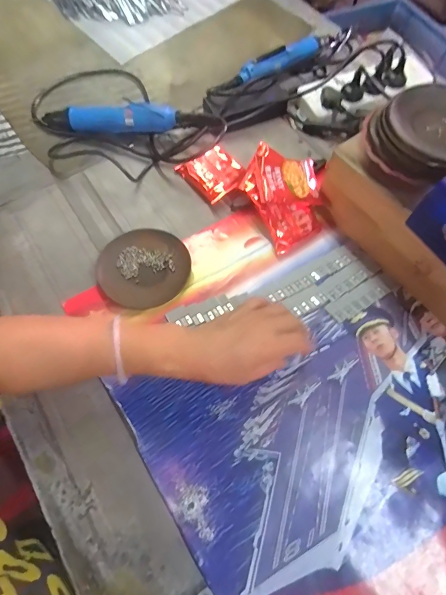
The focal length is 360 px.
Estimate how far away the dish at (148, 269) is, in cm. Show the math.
Endpoints: (95, 269), (191, 269)
Actual size ~ 12.4 cm
Size in pixels = 191 - 95 = 96 px
Distance = focal length * actual size / size in pixels = 360 * 12.4 / 96 = 46.5 cm
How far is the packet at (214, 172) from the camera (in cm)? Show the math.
Endpoints: (181, 164), (219, 201)
Actual size ~ 8.0 cm
Size in pixels = sqrt((219 - 181)**2 + (201 - 164)**2) = 53 px
Distance = focal length * actual size / size in pixels = 360 * 8.0 / 53 = 54.3 cm
